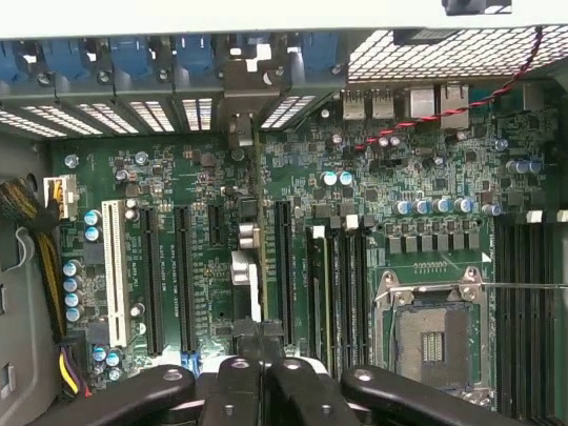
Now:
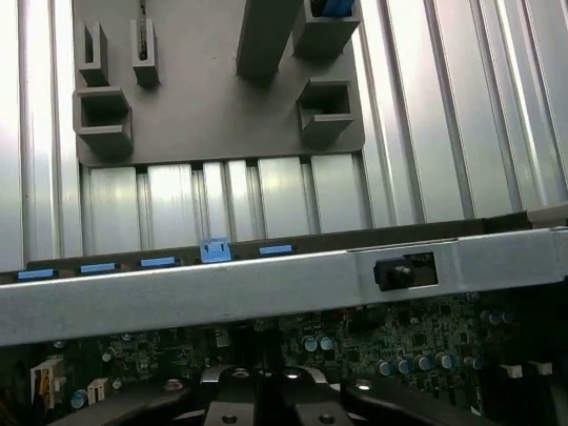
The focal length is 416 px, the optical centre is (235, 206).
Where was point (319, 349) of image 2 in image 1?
[338, 184]
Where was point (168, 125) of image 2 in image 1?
out of view
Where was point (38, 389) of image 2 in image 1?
[52, 195]
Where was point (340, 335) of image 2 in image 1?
[360, 173]
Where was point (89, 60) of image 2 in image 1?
out of view
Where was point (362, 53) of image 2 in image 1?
out of view
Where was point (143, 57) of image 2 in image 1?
out of view
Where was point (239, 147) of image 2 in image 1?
out of view
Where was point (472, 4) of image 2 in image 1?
out of view
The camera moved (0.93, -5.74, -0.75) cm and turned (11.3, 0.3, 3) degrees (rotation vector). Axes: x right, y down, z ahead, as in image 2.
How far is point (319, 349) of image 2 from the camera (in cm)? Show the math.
Same point in image 1: (338, 184)
Lens distortion: small
Corrected for the turn = (338, 184) rotated by (-11.3, -0.3, -3) degrees = (337, 261)
Parallax in y = 261 − 349 = -88 px
Pixels from centre = 261 − 206 = 55 px
Depth = (focal length × move down − pixels from centre × move ahead) ÷ parallax = (416 × (-5.74) − 55 × (-0.75)) ÷ (-88) = (-2387.84 − (-41.25)) ÷ (-88) = -2346.59 ÷ (-88) = 26.7 cm
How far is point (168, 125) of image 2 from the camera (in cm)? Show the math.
Same point in image 1: out of view, so can't triangulate
Depth by eye ≈ 30.3 cm
